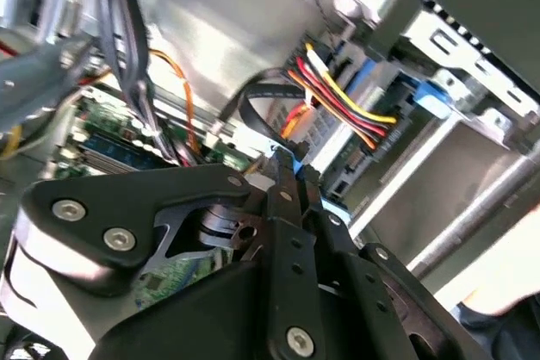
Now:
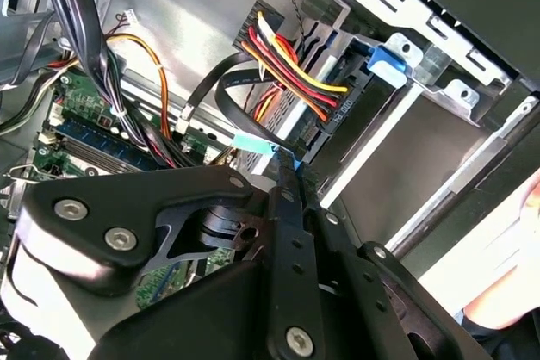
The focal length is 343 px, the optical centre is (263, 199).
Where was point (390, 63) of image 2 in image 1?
[436, 96]
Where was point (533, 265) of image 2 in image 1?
[527, 256]
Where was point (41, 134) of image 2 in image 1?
[64, 149]
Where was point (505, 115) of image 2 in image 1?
[534, 141]
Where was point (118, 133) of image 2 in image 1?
[141, 145]
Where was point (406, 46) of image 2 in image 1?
[451, 80]
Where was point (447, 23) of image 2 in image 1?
[492, 63]
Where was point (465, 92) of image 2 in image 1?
[499, 119]
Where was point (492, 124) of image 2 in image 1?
[523, 148]
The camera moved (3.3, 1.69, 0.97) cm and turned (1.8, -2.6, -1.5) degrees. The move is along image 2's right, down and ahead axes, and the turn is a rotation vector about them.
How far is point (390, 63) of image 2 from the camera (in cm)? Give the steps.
Same point in image 1: (436, 96)
Lens distortion: small
Corrected for the turn = (436, 96) rotated by (-1.8, 2.6, 1.5) degrees = (457, 110)
Shift in x = 457 − 390 = 67 px
Pixels from centre = 457 − 263 = 194 px
Depth = (focal length × move right − pixels from centre × move ahead) / shift = (343 × 3.3 − 194 × 0.97) / 67 = (1131.9 − 188.18) / 67 = 943.72 / 67 = 14.1 cm
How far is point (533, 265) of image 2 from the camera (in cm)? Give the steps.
Same point in image 1: (527, 256)
Lens distortion: small
Corrected for the turn = (527, 256) rotated by (-1.8, 2.6, 1.5) degrees = (553, 277)
Shift in x = 553 − 533 = 20 px
Pixels from centre = 553 − 263 = 290 px
Depth = (focal length × move right − pixels from centre × move ahead) / shift = (343 × 3.3 − 290 × 0.97) / 20 = (1131.9 − 281.3) / 20 = 850.6 / 20 = 42.5 cm
